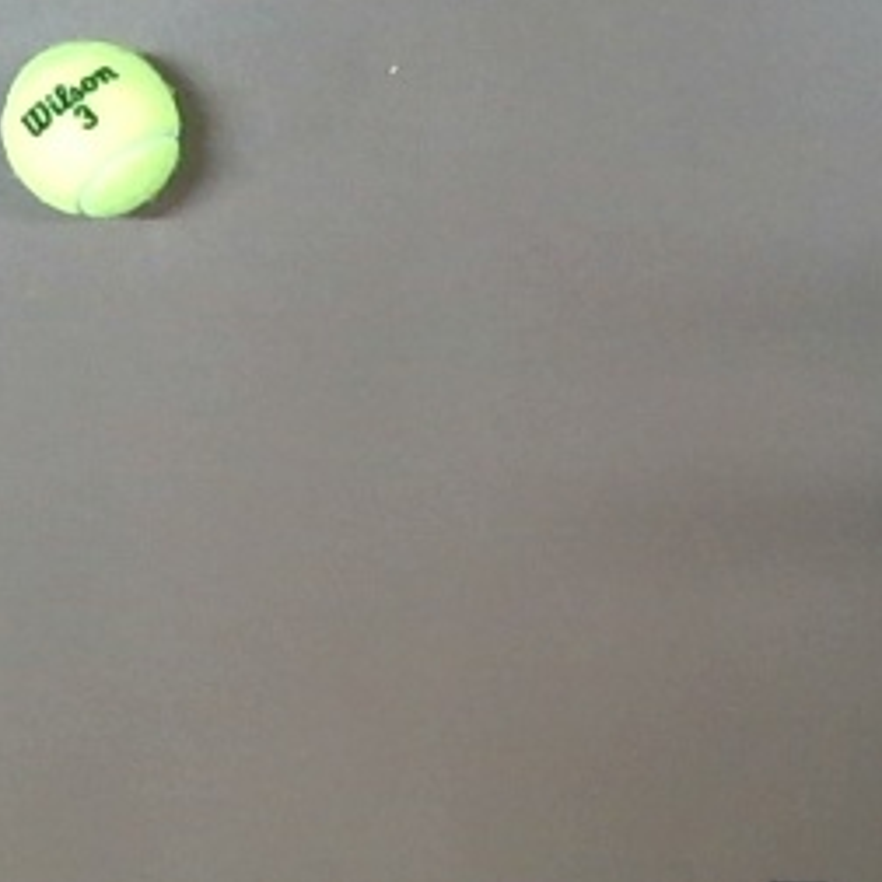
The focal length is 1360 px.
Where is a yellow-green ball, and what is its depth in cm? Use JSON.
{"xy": [85, 124], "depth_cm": 51.9}
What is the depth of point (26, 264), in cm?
58.6
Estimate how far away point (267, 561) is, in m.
0.614
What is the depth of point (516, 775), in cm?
63.6
